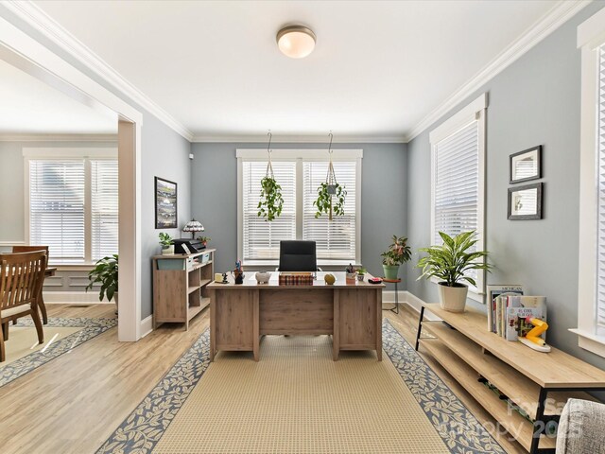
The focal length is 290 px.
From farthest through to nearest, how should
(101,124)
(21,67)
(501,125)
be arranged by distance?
(101,124)
(501,125)
(21,67)

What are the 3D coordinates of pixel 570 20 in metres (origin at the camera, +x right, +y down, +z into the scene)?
(1.75, -1.35, 1.88)

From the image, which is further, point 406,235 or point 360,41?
point 406,235

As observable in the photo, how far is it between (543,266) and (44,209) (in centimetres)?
661

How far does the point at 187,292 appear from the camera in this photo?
11.9 feet

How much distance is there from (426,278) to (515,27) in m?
2.91

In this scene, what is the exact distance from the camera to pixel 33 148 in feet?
15.5

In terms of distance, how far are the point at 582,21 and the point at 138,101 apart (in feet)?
12.8

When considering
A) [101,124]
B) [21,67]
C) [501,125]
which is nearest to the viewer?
[21,67]

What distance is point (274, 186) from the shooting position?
175 inches

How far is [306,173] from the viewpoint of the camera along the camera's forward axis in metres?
4.84

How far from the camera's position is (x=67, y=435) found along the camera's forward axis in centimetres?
181

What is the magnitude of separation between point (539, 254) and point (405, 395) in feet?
4.78

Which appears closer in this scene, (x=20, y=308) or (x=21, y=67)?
(x=21, y=67)

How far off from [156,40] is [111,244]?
12.2 ft

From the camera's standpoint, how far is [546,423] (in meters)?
1.53

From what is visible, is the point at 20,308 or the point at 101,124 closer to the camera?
the point at 20,308

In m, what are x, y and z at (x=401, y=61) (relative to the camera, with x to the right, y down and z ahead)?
(0.87, -1.47, 2.55)

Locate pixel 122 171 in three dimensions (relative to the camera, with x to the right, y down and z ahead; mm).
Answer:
(-1988, -611, 3182)

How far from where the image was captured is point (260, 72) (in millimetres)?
2740

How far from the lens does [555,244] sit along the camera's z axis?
200cm

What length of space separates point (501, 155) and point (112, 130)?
533cm

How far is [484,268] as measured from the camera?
257 cm
